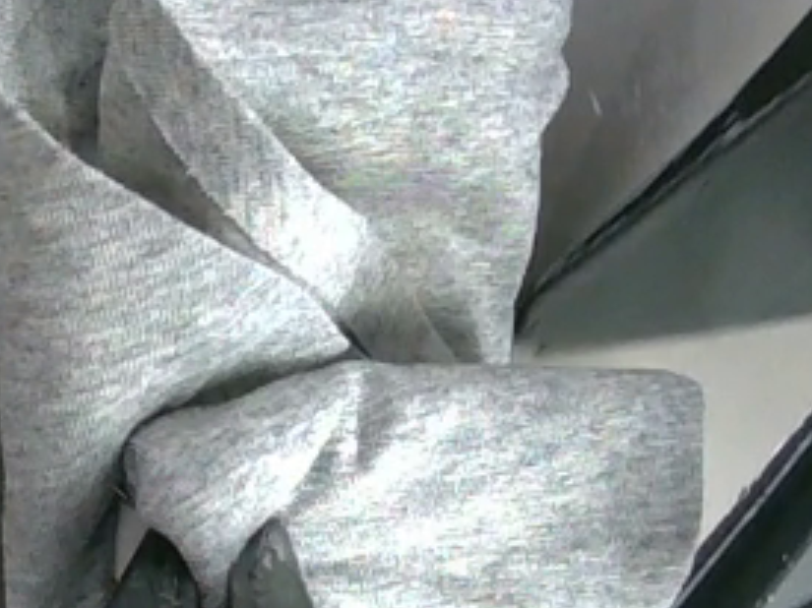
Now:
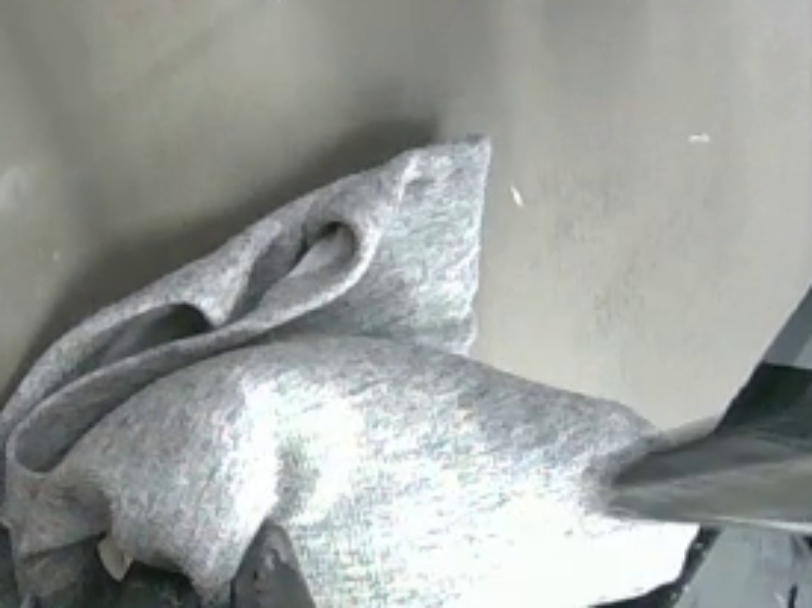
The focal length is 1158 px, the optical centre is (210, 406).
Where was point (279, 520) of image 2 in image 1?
moved
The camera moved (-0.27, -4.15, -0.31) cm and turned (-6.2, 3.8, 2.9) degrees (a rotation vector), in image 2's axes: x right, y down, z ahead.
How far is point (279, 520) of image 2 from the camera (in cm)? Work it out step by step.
Match in image 1: it moved, so can't triangulate
Estimated depth ≈ 13.7 cm
